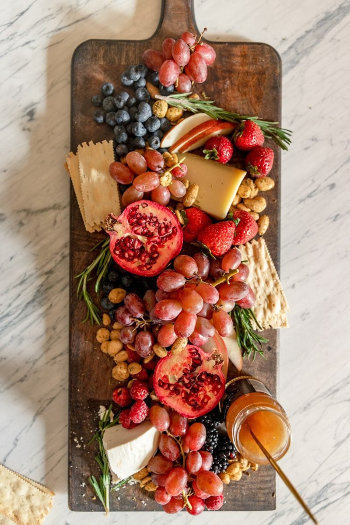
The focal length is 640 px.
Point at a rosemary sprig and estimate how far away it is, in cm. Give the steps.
Pixel: (228, 116)
Opposite edges: (155, 95), (290, 139)
Size in the image = √((290 − 155)² + (139 − 95)²) = 142 px
True size ≈ 14.8 cm
Depth = focal length × true size ÷ size in the image = 640 × 14.8 ÷ 142 = 66.7 cm
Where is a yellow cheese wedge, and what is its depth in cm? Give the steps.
Pixel: (213, 184)
Opposite edges: (192, 153), (228, 210)
Size in the image = √((228 − 192)² + (210 − 153)²) = 67 px
True size ≈ 6.9 cm
Depth = focal length × true size ÷ size in the image = 640 × 6.9 ÷ 67 = 65.9 cm
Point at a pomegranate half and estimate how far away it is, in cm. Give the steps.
Pixel: (144, 238)
Opposite edges: (105, 230), (181, 244)
Size in the image = √((181 − 105)² + (244 − 230)²) = 77 px
True size ≈ 7.7 cm
Depth = focal length × true size ÷ size in the image = 640 × 7.7 ÷ 77 = 64.0 cm
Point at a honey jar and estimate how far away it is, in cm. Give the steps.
Pixel: (255, 420)
Opposite edges: (235, 380), (276, 460)
Size in the image = √((276 − 235)² + (460 − 380)²) = 90 px
True size ≈ 8.6 cm
Depth = focal length × true size ÷ size in the image = 640 × 8.6 ÷ 90 = 61.2 cm
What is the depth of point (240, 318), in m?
0.664
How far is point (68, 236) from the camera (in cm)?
69.2
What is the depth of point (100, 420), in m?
0.675
